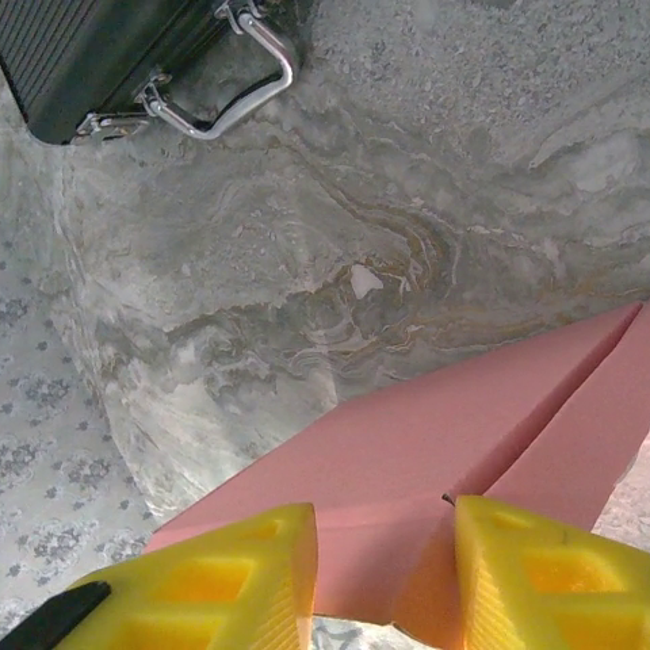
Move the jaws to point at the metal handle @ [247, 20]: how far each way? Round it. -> 6 centimetres to the left; 9 centimetres up
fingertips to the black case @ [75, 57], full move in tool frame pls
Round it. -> 15 centimetres to the left; 8 centimetres up; 23 centimetres forward
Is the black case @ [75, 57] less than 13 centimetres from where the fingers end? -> No
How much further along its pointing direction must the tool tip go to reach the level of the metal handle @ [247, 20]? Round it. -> 19 centimetres
